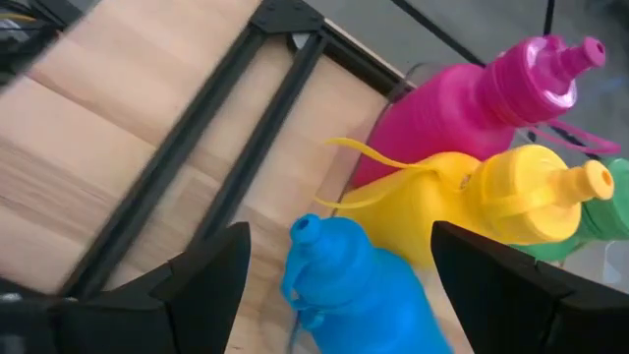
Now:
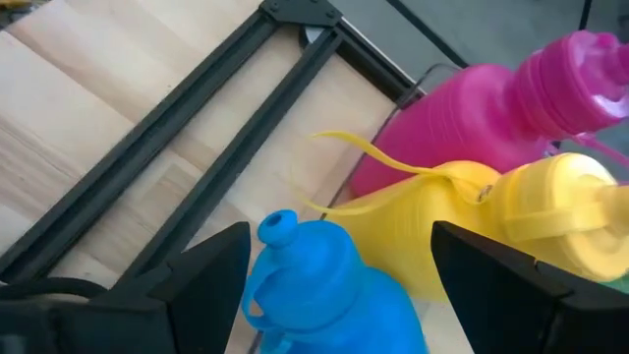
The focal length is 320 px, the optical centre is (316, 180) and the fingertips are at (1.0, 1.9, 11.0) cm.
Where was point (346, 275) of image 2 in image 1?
[363, 263]
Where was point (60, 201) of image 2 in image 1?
[105, 224]
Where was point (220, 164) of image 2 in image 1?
[235, 174]
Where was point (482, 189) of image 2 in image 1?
[463, 178]
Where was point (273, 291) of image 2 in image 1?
[307, 279]
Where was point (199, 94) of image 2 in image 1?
[207, 113]
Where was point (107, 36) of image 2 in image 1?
[115, 68]
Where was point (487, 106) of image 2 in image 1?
[462, 102]
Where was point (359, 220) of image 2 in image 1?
[365, 211]
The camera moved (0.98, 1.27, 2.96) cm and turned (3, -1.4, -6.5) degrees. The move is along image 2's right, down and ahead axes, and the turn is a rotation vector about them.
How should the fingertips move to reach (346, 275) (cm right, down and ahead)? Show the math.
Match in image 1: (363, 263)
Lens distortion: small
Without the rotation = (363, 263) rotated by (-3, 1.4, 6.5) degrees = (361, 287)
Shift in x = 361 − 346 = 15 px
Pixels from centre = 361 − 316 = 45 px
Depth = (focal length × move right − pixels from centre × move ahead) / shift = (320 × 0.98 − 45 × 2.96) / 15 = (313.6 − 133.2) / 15 = 180.4 / 15 = 12.0 cm
Right of the camera = (x − centre x) × depth / focal length = (346 − 316) × 12.0 / 320 = 1.1 cm
Down from the camera = (y − centre y) × depth / focal length = (275 − 180) × 12.0 / 320 = 3.6 cm
Offset = (right, down, depth) − fingertips = (1.1, 3.6, 12.0) − (1.0, 1.9, 11.0) = (0.1, 1.7, 1.0) cm
Between the fingers? no
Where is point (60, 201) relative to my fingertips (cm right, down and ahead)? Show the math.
Match in image 1: (105, 224)
Lens distortion: small
Without the rotation = (105, 224) rotated by (-3, 1.4, 6.5) degrees = (110, 217)
Shift in x = 110 − 60 = 50 px
Pixels from centre = 110 − 316 = -206 px
Depth = (focal length × move right − pixels from centre × move ahead) / shift = (320 × 0.98 − (-206) × 2.96) / 50 = (313.6 − (-609.76)) / 50 = 923.36 / 50 = 18.5 cm
Right of the camera ≈ -15.0 cm
Down from the camera ≈ 1.2 cm
Offset = (right, down, depth) − fingertips = (-15.0, 1.2, 18.5) − (1.0, 1.9, 11.0) = (-16.0, -0.7, 7.5) cm
Between the fingers? no
